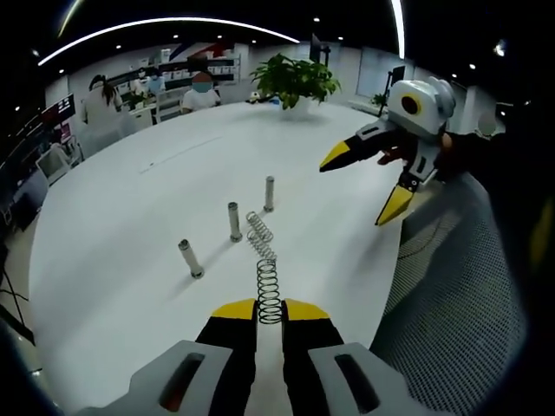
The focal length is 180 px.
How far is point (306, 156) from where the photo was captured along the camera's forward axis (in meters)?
0.46

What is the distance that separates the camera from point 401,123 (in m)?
0.17

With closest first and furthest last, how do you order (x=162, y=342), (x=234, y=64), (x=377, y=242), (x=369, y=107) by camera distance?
(x=162, y=342) → (x=377, y=242) → (x=369, y=107) → (x=234, y=64)

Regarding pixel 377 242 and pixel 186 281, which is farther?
pixel 377 242

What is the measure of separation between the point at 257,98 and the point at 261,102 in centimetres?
5.9

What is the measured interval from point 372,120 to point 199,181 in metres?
1.46

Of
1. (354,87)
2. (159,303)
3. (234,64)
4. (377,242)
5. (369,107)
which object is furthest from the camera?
(234,64)

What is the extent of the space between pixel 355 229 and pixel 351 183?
5.64 inches

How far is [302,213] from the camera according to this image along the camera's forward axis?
292 mm

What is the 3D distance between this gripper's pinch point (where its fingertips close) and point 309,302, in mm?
86

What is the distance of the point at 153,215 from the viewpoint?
0.27m

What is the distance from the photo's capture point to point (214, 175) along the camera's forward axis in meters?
0.37

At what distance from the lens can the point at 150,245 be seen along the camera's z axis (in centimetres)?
22.4

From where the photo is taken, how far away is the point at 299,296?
18.9 cm

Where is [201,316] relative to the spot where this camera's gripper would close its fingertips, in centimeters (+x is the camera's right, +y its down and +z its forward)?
(-8.0, 4.9, 4.8)

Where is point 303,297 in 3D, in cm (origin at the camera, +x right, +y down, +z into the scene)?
(3.3, 9.2, 18.9)

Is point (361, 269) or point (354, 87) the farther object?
point (354, 87)

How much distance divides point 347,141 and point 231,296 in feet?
0.78

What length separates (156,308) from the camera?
0.16 meters

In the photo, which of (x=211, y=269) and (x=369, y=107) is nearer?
(x=211, y=269)

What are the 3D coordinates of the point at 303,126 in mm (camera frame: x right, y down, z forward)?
(127, -372, 699)

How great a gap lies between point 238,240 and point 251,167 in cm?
20.9

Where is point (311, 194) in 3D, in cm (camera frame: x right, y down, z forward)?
(7.0, -3.9, 33.2)

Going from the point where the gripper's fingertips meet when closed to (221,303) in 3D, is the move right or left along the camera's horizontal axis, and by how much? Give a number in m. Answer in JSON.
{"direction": "left", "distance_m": 0.060}

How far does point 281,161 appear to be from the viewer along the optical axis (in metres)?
0.43

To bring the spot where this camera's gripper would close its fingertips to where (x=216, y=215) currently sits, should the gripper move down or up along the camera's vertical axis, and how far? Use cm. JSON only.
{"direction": "up", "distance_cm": 5.9}

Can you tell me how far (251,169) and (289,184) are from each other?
9.5 centimetres
